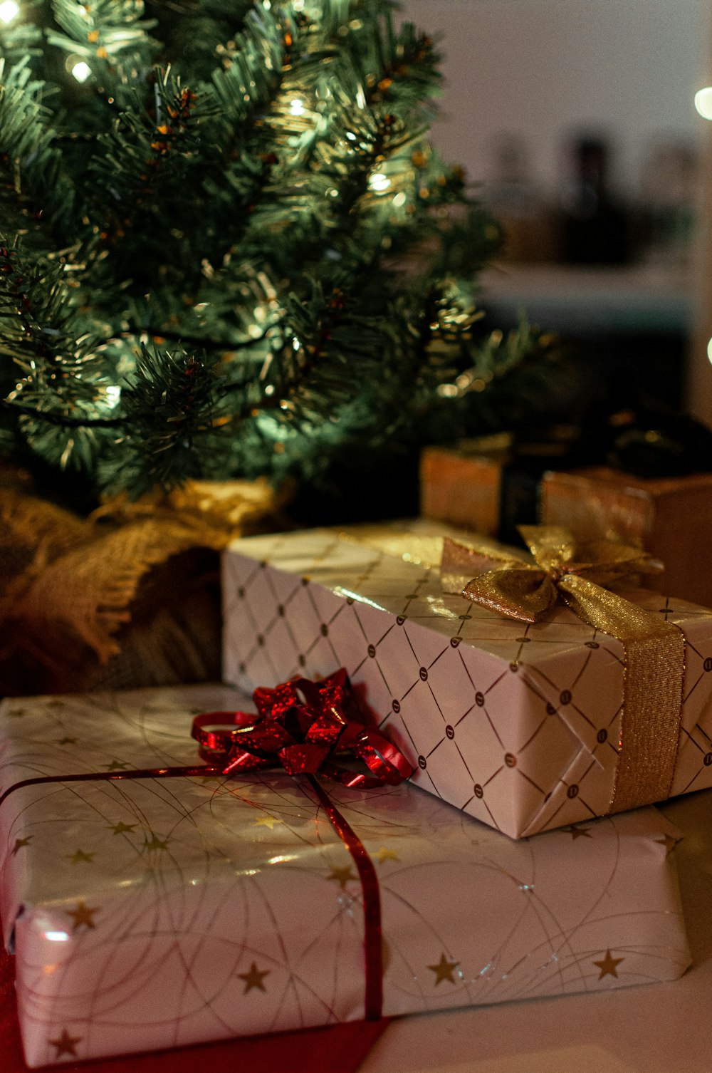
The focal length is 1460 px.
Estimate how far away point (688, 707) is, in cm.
59.7
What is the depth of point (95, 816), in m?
0.58
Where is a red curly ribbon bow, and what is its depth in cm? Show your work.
Location: (302, 734)
Endpoints: (193, 721), (401, 753)
Span in pixels = √((401 − 193)² + (753 − 721)²) = 210 px
Physical span ≈ 9.0 cm
Distance = focal length × physical span ÷ span in pixels = 1460 × 9.0 ÷ 210 = 62.6 cm
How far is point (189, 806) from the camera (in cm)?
59.4
